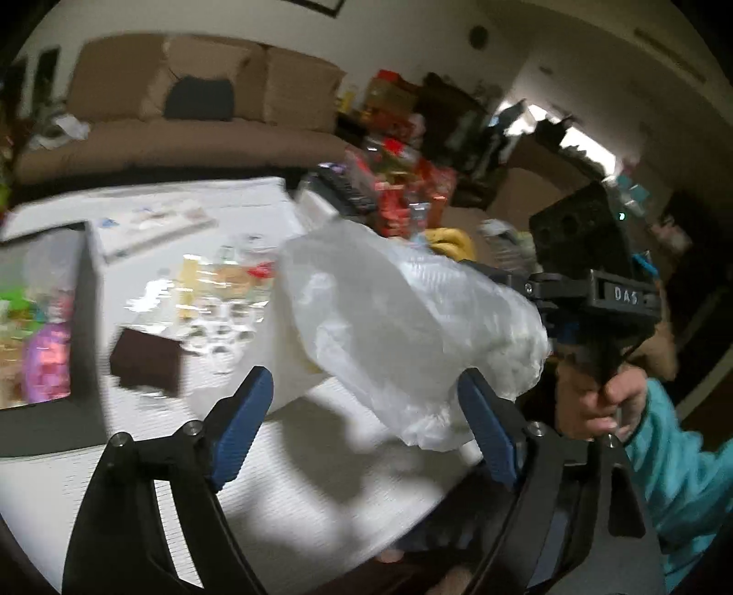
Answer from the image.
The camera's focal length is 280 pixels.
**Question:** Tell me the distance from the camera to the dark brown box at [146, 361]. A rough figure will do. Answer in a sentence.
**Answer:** The distance from the camera to the dark brown box at [146, 361] is 0.25 m.

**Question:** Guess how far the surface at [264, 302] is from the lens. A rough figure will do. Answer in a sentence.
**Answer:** The z-distance from the camera to the surface at [264, 302] is 0.41 m.

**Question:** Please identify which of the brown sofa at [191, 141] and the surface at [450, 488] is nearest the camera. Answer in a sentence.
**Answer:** In the depth comparison of the brown sofa at [191, 141] and the surface at [450, 488], the closer one is the surface at [450, 488].

